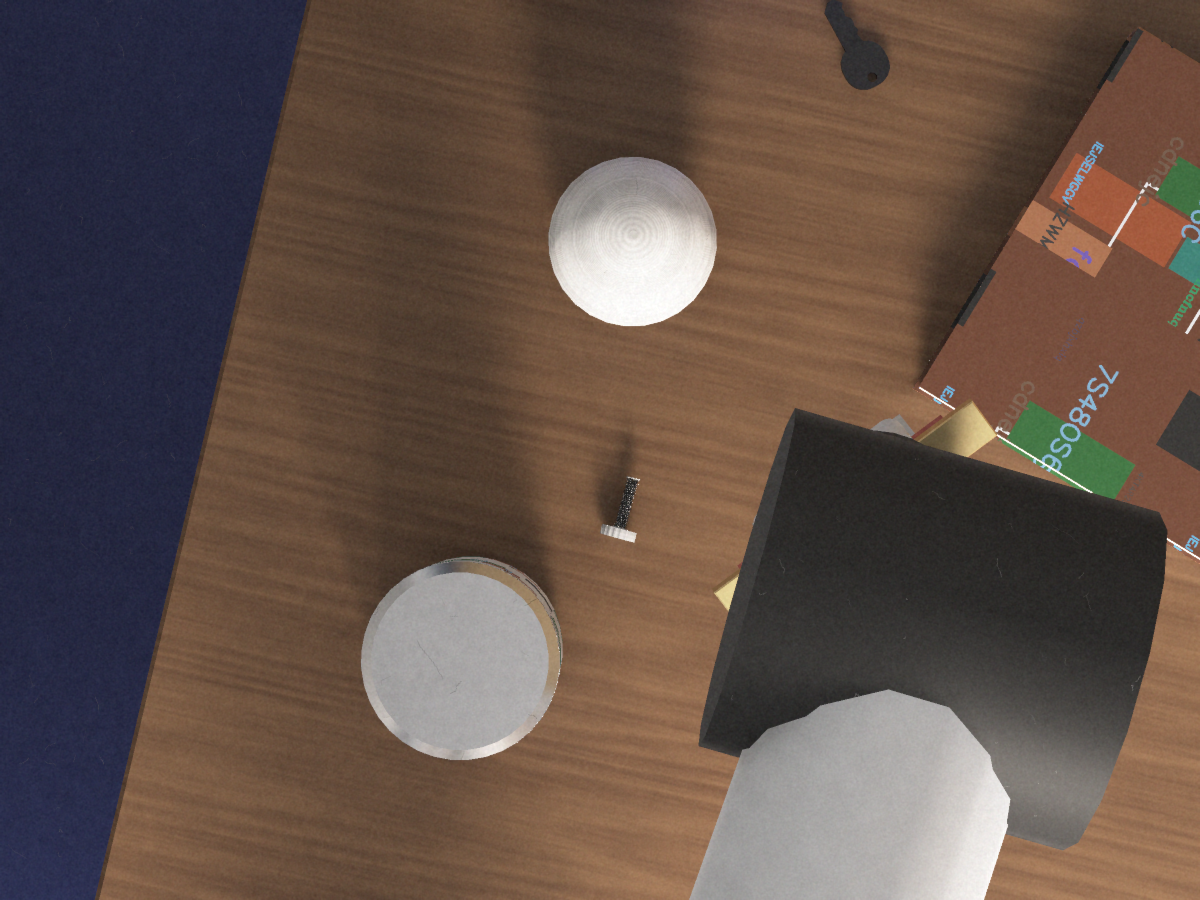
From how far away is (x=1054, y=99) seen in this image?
134.0 cm

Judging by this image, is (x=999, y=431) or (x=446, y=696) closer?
(x=446, y=696)

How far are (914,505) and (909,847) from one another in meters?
0.098

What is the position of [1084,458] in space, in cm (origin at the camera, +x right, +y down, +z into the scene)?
(19.2, 0.3, 131.0)

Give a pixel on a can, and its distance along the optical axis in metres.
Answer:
(462, 658), 1.226 metres

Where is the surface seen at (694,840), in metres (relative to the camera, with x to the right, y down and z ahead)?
(0.038, 0.158, 1.335)

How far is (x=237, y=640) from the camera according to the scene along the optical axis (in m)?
1.336

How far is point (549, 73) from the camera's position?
1.340 metres

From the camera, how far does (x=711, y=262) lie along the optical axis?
129.7cm

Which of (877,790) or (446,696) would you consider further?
(446,696)

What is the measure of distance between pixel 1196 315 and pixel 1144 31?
0.377ft

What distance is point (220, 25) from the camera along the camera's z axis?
2063mm

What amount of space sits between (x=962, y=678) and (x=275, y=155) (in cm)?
49.9

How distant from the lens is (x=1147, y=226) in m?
1.311

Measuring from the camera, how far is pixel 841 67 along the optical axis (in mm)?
1337

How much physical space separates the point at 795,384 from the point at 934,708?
40.9 cm

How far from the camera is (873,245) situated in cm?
133.9

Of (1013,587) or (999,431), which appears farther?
(999,431)

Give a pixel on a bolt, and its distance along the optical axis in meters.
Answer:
(623, 514), 1.328 meters
